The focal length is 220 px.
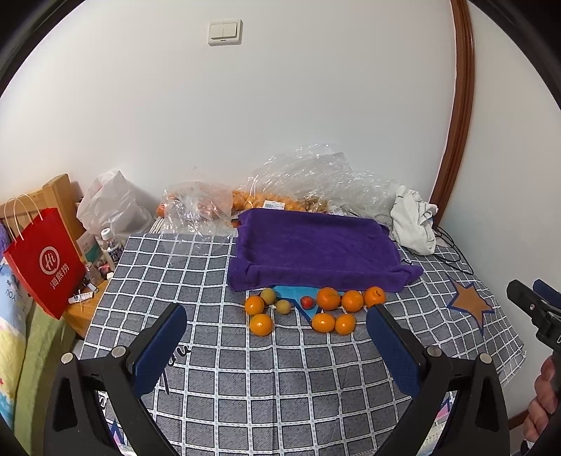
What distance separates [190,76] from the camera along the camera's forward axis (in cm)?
43.0

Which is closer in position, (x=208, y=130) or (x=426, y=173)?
(x=208, y=130)

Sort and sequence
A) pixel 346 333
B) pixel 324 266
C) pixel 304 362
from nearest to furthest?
1. pixel 304 362
2. pixel 346 333
3. pixel 324 266

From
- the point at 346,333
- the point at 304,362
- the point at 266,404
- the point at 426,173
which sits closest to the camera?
the point at 266,404

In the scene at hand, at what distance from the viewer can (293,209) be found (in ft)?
1.867

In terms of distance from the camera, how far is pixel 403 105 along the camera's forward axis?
0.494 m

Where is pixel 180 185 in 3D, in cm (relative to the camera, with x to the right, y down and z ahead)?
(-24.9, -15.1, 50.4)

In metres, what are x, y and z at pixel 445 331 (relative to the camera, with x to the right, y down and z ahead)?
(0.322, 0.169, 0.293)

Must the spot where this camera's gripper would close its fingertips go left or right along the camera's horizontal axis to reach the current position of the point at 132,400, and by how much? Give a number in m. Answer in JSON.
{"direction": "left", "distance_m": 0.043}

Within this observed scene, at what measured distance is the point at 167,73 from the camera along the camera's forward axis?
1.344 feet

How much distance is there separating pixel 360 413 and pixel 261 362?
0.530 feet

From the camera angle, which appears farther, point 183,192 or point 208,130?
point 208,130

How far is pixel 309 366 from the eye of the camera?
26.8cm

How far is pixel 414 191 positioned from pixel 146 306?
0.858 meters

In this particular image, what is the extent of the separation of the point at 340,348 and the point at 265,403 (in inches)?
5.57

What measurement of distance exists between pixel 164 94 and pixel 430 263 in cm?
87.9

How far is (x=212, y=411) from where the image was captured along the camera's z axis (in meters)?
0.205

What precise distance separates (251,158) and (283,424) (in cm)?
62.6

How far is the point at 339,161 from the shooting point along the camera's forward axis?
599mm

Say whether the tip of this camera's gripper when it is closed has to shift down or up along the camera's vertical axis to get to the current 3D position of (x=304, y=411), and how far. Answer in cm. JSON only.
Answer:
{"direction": "down", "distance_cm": 18.2}

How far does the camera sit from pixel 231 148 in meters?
0.574

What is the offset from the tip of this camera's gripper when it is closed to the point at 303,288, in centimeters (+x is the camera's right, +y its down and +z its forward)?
(4.8, 4.7, 25.8)

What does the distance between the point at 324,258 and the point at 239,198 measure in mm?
294

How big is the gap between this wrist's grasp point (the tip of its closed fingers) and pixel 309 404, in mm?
203

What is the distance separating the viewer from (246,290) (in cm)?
37.7

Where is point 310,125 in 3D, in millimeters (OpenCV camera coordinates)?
(97, -338, 548)

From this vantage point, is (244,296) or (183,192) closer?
(244,296)
